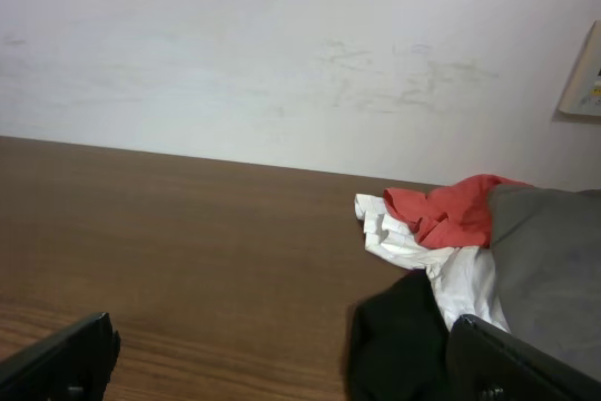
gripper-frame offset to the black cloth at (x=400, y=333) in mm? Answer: right by 94, down by 147, forward by 148
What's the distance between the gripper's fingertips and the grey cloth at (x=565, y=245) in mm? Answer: 400
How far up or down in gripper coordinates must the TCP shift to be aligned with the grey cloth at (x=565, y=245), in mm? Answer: down by 125
